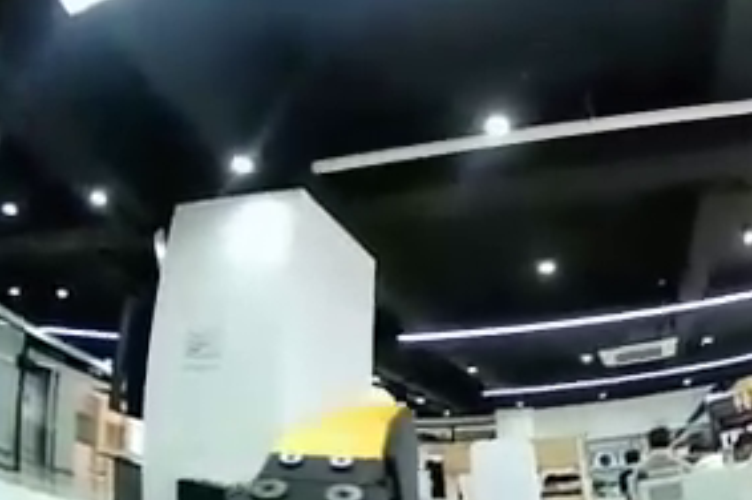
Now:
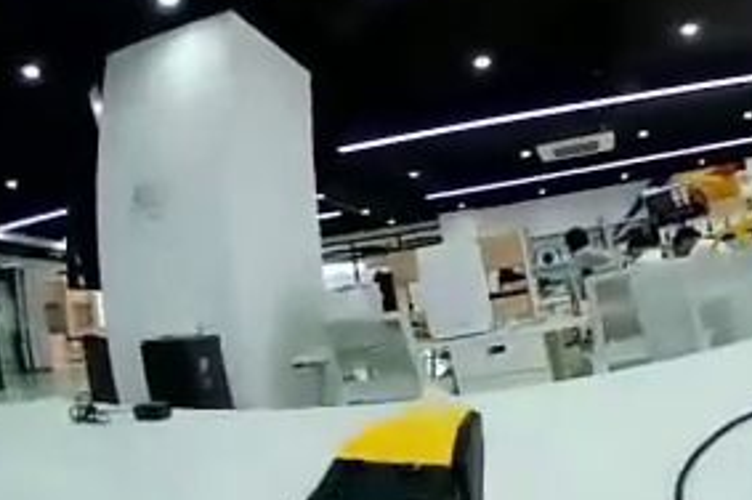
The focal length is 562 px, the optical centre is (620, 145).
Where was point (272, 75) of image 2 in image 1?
[337, 256]
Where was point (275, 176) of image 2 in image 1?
[331, 349]
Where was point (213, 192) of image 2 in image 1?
[270, 359]
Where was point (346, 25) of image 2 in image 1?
[413, 220]
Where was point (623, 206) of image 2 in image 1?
[684, 411]
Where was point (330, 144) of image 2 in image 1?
[391, 331]
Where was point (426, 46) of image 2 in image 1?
[492, 248]
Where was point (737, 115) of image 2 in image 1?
out of view
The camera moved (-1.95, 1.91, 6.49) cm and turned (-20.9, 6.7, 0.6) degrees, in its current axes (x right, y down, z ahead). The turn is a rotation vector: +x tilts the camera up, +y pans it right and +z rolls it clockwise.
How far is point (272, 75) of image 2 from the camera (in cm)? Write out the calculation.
In image 1: (337, 256)
Lens distortion: too large to triangulate
Depth by eye ~ 278.0 cm
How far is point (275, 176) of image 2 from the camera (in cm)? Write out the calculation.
In image 1: (331, 349)
Lens distortion: too large to triangulate
Depth by eye ~ 265.5 cm
